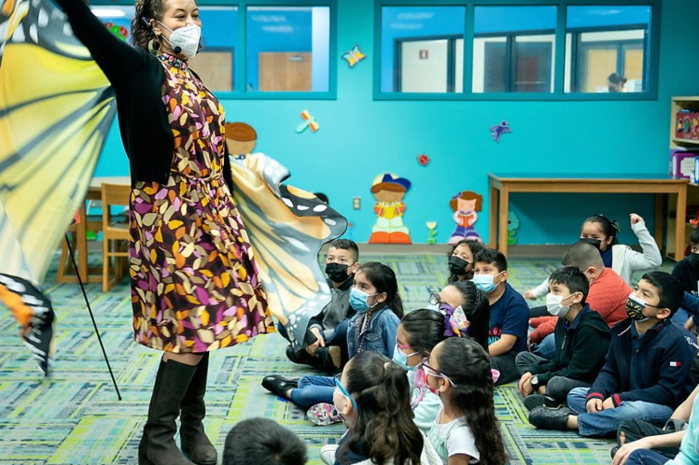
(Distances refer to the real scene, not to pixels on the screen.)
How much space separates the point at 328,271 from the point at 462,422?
7.01 ft

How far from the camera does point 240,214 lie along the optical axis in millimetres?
3510

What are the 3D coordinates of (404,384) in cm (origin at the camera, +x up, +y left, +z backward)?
(-41, -15, -260)

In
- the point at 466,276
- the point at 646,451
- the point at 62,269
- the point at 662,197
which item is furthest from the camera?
the point at 662,197

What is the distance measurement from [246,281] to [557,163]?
5698 millimetres

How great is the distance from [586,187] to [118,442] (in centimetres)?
503

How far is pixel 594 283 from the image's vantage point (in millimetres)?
4593

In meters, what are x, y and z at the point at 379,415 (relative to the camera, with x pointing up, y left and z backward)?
(-0.47, -0.08, -2.51)

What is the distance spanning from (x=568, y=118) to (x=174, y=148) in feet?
19.5

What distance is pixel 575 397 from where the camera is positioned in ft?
13.1

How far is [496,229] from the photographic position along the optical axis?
27.7 ft

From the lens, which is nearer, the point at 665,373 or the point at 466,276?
the point at 665,373

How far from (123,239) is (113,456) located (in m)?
3.75

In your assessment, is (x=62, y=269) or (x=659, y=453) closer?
(x=659, y=453)

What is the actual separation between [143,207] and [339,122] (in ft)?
18.1

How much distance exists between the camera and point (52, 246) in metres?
2.93

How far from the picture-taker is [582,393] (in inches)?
158

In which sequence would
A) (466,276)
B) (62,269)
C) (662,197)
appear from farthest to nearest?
(662,197), (62,269), (466,276)

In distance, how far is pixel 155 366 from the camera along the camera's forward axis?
4.91m

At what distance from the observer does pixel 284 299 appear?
136 inches

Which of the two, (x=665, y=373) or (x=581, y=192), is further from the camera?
(x=581, y=192)

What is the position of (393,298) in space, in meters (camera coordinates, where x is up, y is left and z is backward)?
(-0.30, -0.20, -4.38)

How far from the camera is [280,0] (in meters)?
8.39
